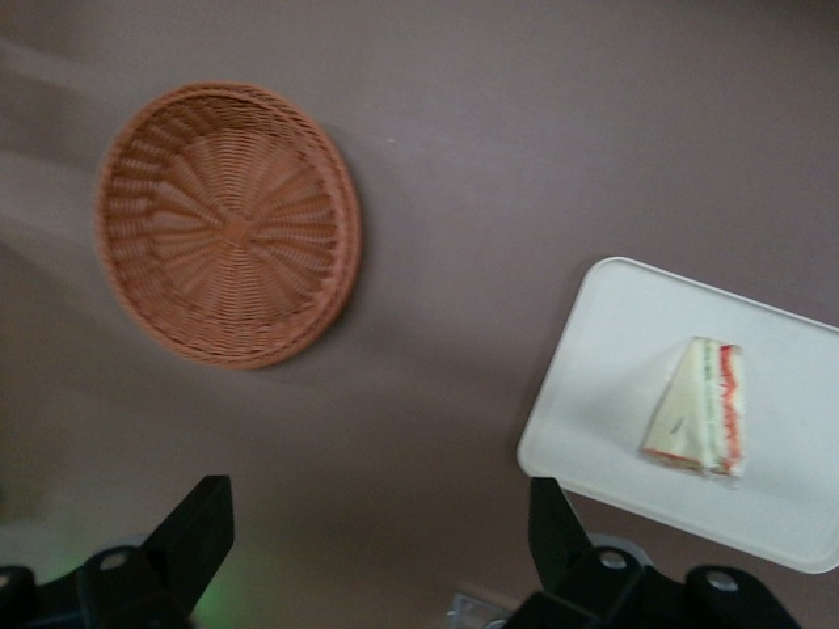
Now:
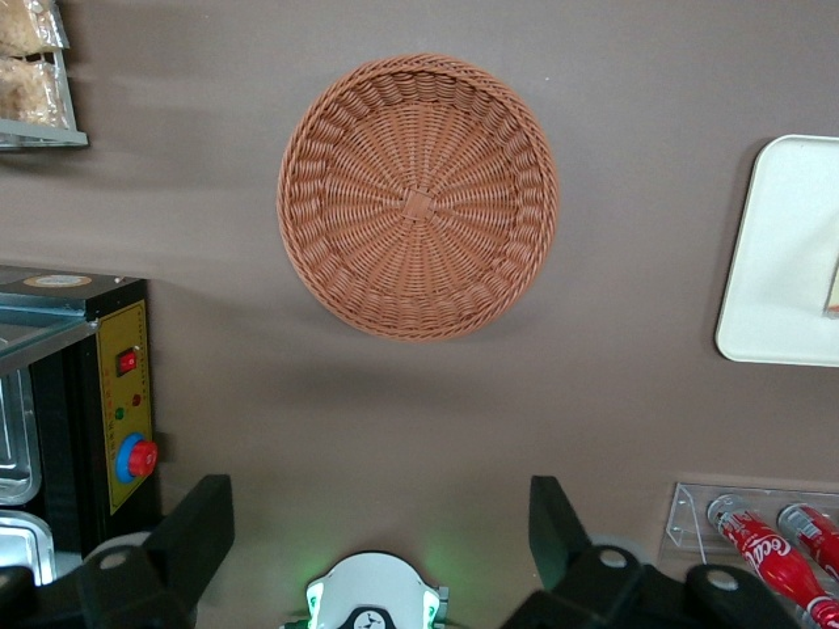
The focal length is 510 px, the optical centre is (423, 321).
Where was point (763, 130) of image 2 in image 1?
[599, 246]
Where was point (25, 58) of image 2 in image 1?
out of view
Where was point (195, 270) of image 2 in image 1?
[30, 237]
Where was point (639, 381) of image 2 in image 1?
[433, 471]
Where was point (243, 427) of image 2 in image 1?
[41, 402]
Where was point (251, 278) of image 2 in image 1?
[78, 259]
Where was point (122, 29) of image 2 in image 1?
out of view
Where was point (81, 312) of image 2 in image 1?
out of view
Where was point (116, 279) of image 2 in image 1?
out of view
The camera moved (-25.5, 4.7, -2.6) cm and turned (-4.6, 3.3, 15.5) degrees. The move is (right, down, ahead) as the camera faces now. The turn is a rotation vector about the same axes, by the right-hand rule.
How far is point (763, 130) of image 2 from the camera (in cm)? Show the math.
Same point in image 1: (599, 246)
Lens distortion: small
Without the rotation = (599, 246) rotated by (4.6, -3.3, -15.5) degrees = (538, 165)
Shift in x = 538 - 763 = -225 px
Pixels from centre = 538 - 423 = 115 px
Depth = (focal length · move right - pixels from centre · move ahead) / shift = (510 · (-25.5) - 115 · (-2.6)) / (-225) = (-13005 - (-299)) / (-225) = -12706 / (-225) = 56.5 cm
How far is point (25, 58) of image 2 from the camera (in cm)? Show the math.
Same point in image 1: out of view, so can't triangulate
Estimated depth ≈ 51.3 cm
